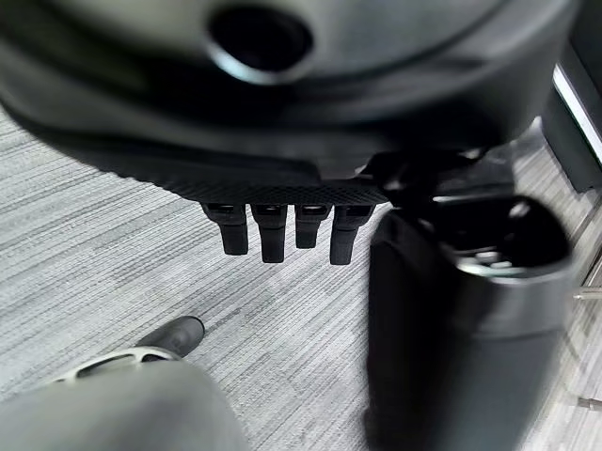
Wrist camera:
Find the depth of the spot at (467,422). Use centimetres.
=> 7.3 cm
What is the direct line distance between the spot at (386,225) and the spot at (467,422)? Use centimetres.
=> 5.4 cm
Not the pixel distance, the real one: how far is the spot at (185,157) from the spot at (3,280)? Use centimetres.
=> 64.9 cm
is the spot at (26,241) closer than 100 cm to the camera
=> yes
How distant is the spot at (469,173) from the spot at (113,287)? Use centimetres.
=> 62.4 cm
